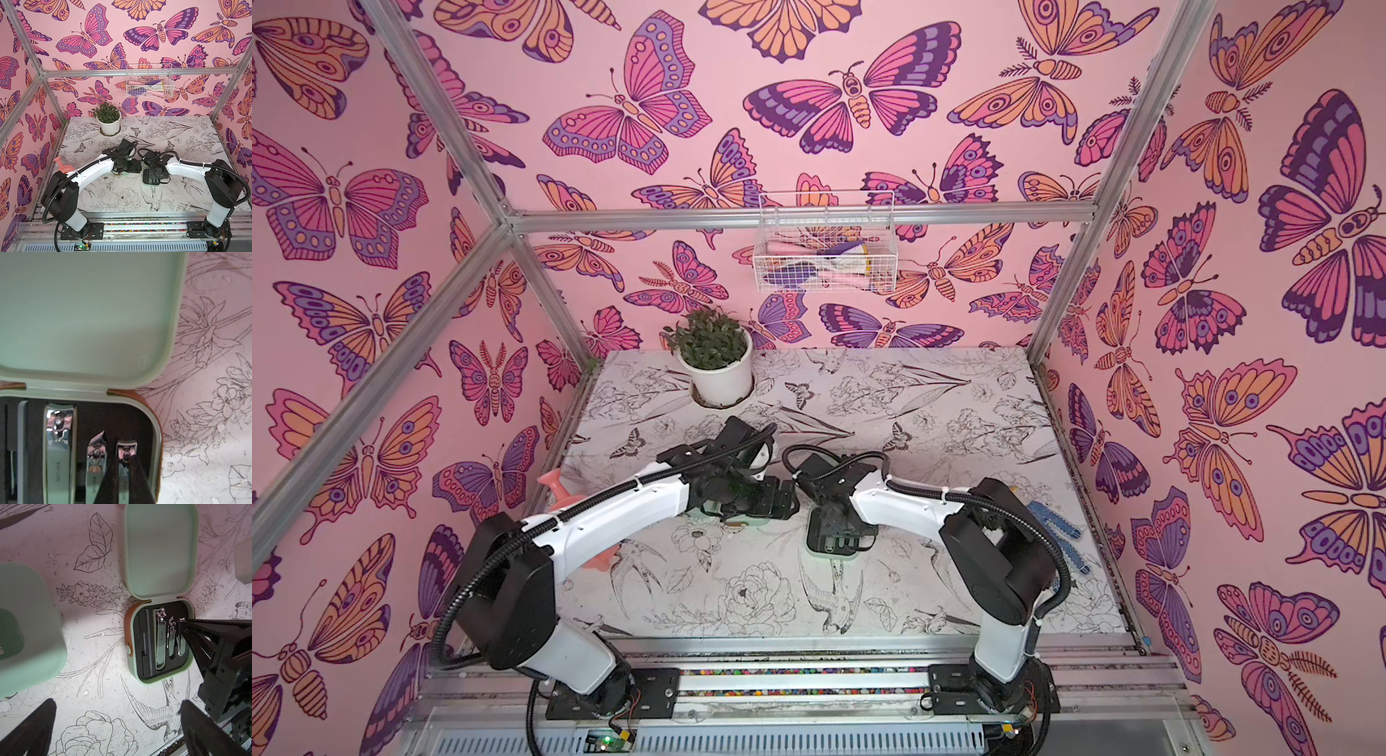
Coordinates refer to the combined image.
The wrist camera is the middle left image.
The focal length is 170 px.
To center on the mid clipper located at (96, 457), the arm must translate left.
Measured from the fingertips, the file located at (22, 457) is 6 centimeters away.
